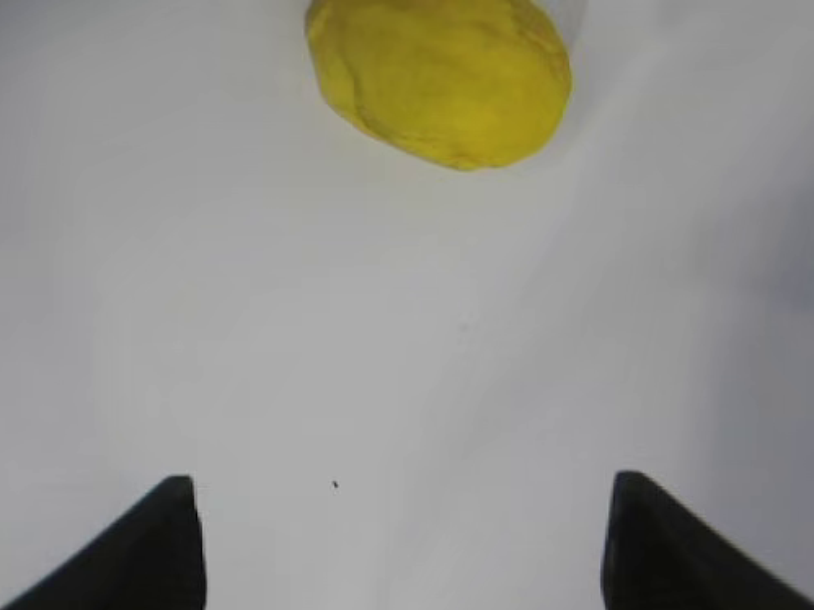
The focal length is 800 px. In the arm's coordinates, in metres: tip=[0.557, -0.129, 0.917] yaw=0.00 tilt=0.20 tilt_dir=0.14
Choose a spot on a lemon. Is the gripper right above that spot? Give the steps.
Lemon: pixel (437, 80)
Going straight down, the gripper lands at: (305, 280)
Offset right in the picture ~ 0.029 m
Offset up in the picture ~ 0.059 m
Picture right, in the arm's axes = (cos(yaw), sin(yaw)) = (cos(0.00), sin(0.00)) = (1.000, 0.000)
Picture up, in the arm's axes = (-sin(yaw), cos(yaw)) = (0.000, 1.000)
Move = offset right * picture right + offset up * picture up = 0.029 * (1.000, 0.000) + 0.059 * (0.000, 1.000) = (0.029, 0.059) m
Goal = tip + move = (0.557, -0.129) + (0.029, 0.059) = (0.586, -0.070) m
Distance to move = sqrt(0.029**2 + 0.059**2) = 0.066 m
Lined up (within 0.02 m)? 0.066 >= 0.02, so no
